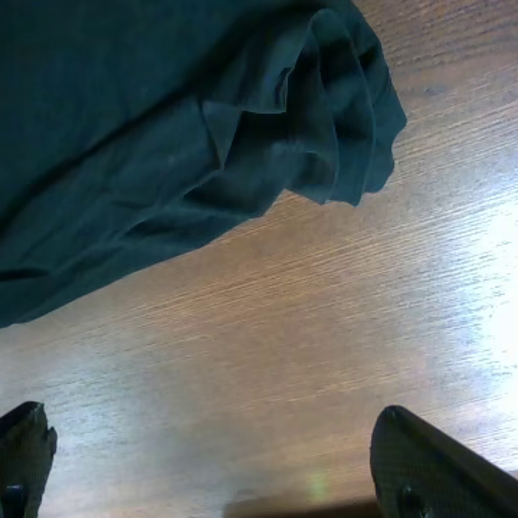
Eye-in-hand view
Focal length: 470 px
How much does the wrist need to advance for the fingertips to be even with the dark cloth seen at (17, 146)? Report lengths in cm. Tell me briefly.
Close to 23.1 cm.

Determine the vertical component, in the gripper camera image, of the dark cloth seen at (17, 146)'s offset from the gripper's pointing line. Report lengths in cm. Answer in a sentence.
Moving 1.2 cm up aligns it.

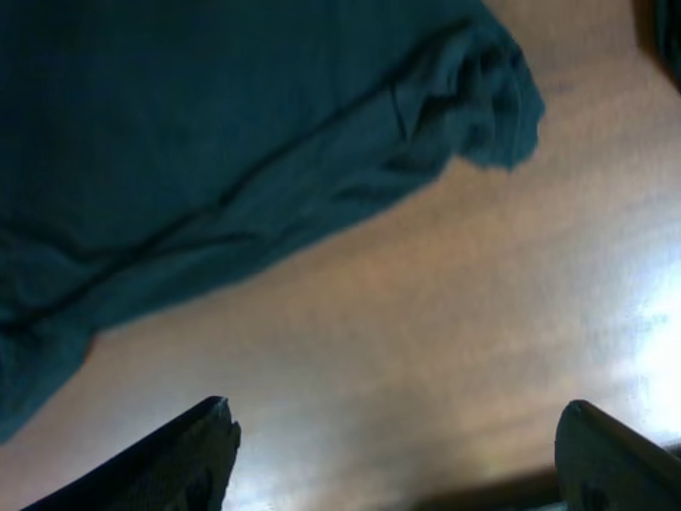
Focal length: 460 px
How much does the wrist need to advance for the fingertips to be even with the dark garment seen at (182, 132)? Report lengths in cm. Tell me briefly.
Close to 33.2 cm.

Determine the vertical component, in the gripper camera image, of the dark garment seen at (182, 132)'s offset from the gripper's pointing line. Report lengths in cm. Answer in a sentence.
Moving 0.2 cm up aligns it.

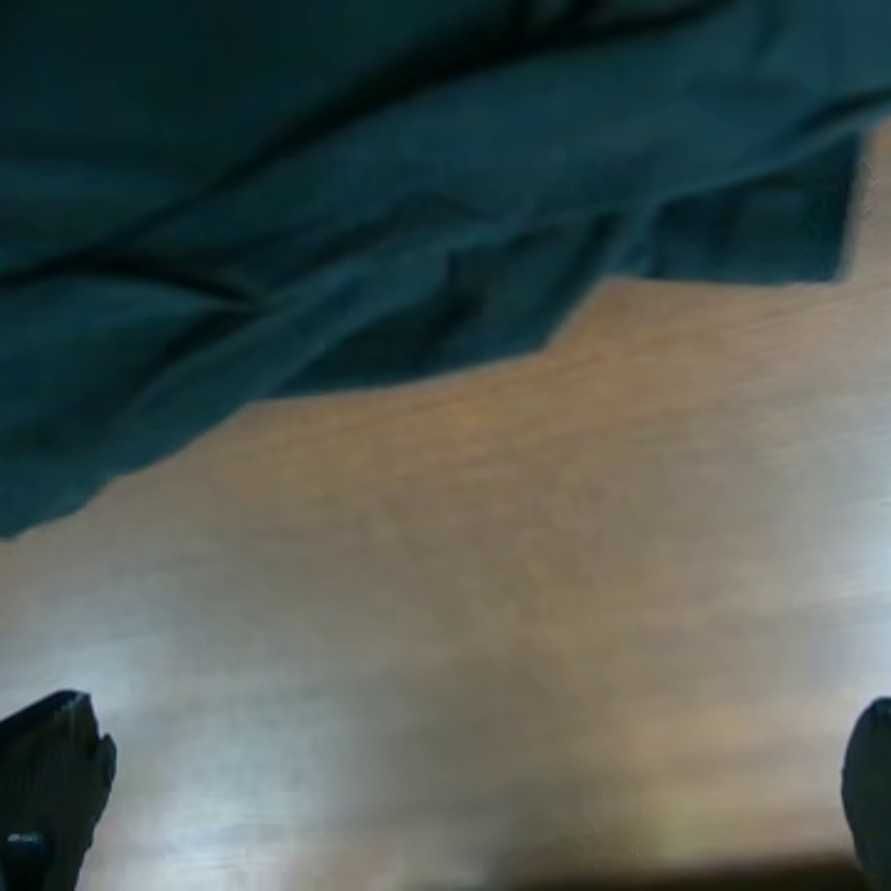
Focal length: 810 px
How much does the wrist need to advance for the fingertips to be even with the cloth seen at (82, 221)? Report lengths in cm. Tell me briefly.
Close to 26.2 cm.

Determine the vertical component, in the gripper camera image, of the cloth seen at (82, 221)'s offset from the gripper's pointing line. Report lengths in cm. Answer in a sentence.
Moving 1.8 cm up aligns it.

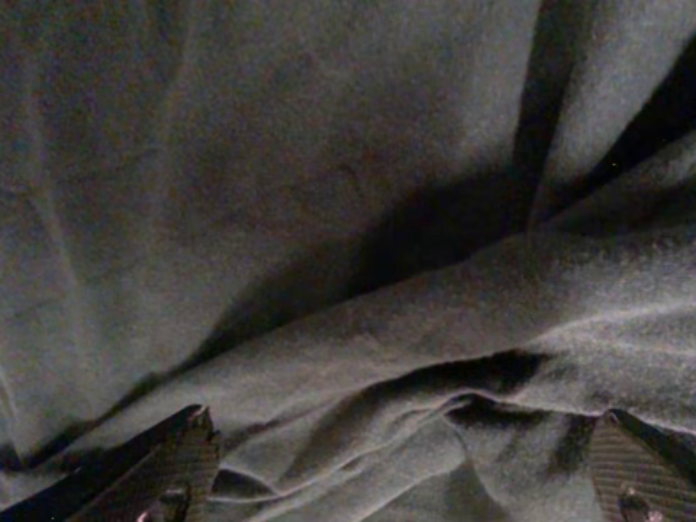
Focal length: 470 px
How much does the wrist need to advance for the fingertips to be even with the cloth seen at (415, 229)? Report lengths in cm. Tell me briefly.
Close to 4.8 cm.

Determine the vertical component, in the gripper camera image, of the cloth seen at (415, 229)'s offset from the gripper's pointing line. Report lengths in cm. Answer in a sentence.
Moving 2.5 cm up aligns it.

